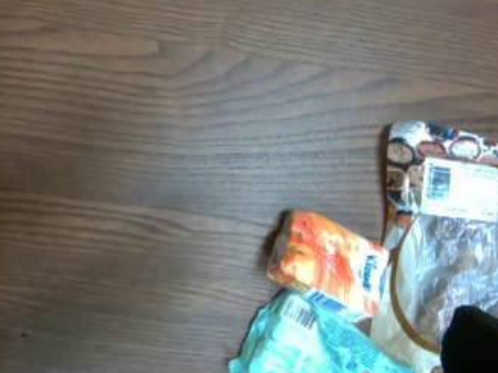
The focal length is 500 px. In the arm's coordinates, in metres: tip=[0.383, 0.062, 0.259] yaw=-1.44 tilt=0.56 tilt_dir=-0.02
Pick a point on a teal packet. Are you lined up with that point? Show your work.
Teal packet: pixel (311, 361)
Where the gripper would land: (168, 233)
Offset right in the image ≈ 0.098 m
Offset up in the image ≈ -0.084 m
Image right, in the arm's axes = (cos(yaw), sin(yaw)) = (cos(-1.44), sin(-1.44)) = (0.130, -0.991)
Image up, in the arm's axes = (-sin(yaw), cos(yaw)) = (0.991, 0.130)
Move = offset right * image right + offset up * image up = 0.098 * (0.130, -0.991) + (-0.084) * (0.991, 0.130) = (-0.071, -0.108) m
Goal = tip + move = (0.383, 0.062) + (-0.071, -0.108) = (0.312, -0.046) m
Distance to move = sqrt((-0.071)^2 + (-0.108)^2) = 0.129 m
Lined up (within 0.02 m)? 0.129 >= 0.02, so no
